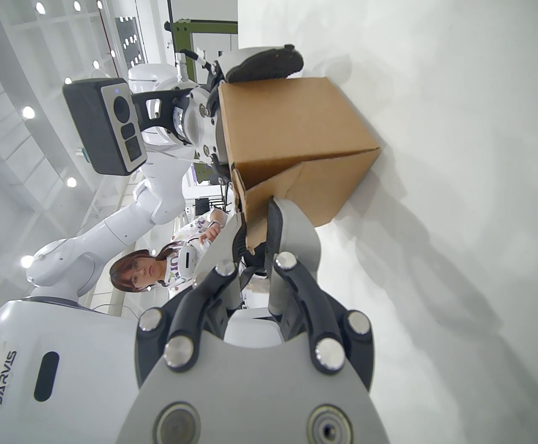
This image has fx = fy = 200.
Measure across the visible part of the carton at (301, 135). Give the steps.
Physical span ~ 11.2 cm
Endpoints: (291, 78), (317, 226)
Span in the image = sqrt((317 - 291)**2 + (226 - 78)**2) = 150 px
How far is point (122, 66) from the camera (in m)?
5.27
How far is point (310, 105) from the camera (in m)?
0.12
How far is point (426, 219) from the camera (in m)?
0.09
